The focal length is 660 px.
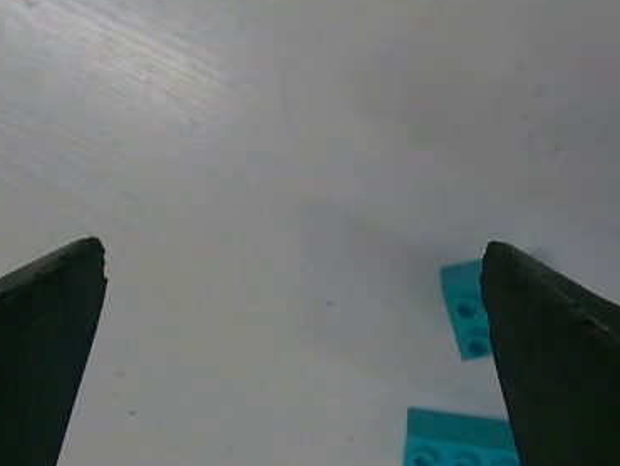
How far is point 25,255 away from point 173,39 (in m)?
0.122

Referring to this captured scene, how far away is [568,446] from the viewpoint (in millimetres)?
100

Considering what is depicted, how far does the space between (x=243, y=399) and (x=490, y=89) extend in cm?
17.2

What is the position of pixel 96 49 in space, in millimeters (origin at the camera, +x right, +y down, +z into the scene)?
(-83, -71, 250)

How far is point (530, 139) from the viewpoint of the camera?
236mm

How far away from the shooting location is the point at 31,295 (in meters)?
0.114

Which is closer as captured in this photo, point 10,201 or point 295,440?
point 10,201

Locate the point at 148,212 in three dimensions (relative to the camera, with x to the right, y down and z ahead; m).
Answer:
(-0.067, -0.009, 0.274)

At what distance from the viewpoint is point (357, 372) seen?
0.941ft

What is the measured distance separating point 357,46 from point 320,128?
0.111 feet

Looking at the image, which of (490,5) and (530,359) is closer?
(530,359)

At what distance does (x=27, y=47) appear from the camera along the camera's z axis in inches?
10.02

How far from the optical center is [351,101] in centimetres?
24.1

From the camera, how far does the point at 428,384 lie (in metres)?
0.283

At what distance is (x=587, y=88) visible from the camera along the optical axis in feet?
0.739

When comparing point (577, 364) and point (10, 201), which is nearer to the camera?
point (577, 364)

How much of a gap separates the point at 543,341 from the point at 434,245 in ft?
0.491

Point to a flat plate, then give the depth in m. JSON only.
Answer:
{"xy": [458, 460], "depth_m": 0.268}
